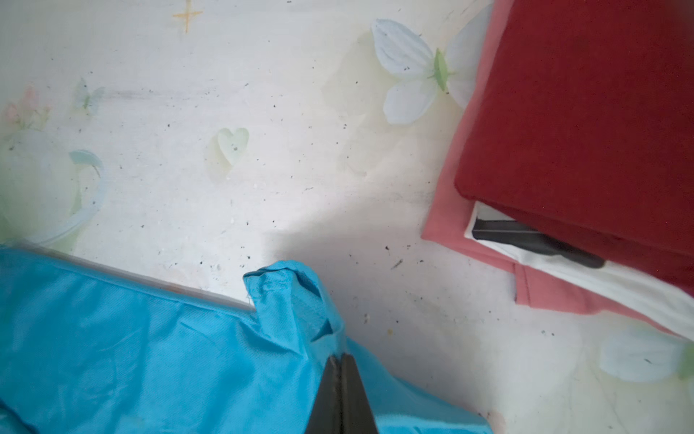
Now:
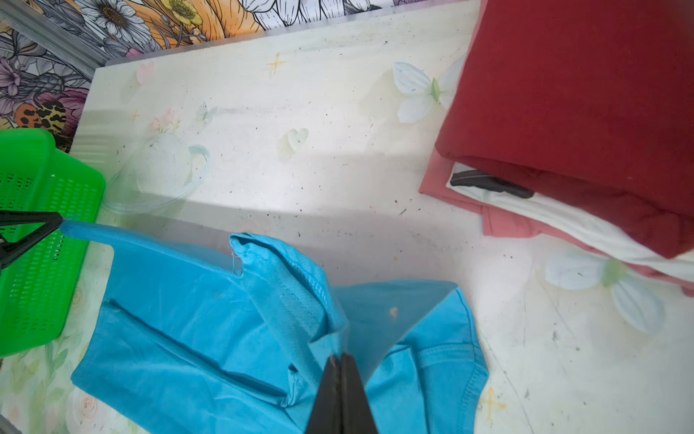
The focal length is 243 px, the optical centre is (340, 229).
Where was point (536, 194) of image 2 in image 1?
[607, 263]
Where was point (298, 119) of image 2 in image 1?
[232, 112]
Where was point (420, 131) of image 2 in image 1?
[419, 137]
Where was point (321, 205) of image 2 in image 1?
[278, 251]
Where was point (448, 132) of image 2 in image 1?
[479, 163]
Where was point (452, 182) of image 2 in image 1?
[476, 234]
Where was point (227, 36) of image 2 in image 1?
out of view
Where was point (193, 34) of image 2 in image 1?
out of view
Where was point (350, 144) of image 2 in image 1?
[314, 156]
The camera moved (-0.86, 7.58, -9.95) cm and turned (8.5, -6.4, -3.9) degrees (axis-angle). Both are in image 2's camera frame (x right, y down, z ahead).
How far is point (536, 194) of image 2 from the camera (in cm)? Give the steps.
Match in image 1: (607, 263)
Lens distortion: small
Without the rotation = (607, 263) rotated by (-8.5, 6.4, 3.9) degrees = (685, 332)
Shift in x = 685 - 536 = 149 px
Pixels from centre = 685 - 340 = 345 px
Depth = (focal length * move right - pixels from centre * move ahead) / shift = (243 * (-0.86) - 345 * (-9.95)) / 149 = (-208.98 - (-3432.75)) / 149 = 3223.77 / 149 = 21.6 cm
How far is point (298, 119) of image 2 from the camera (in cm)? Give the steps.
Match in image 1: (232, 112)
Lens distortion: small, but non-square pixels can throw off triangulation
Depth ~ 35.2 cm
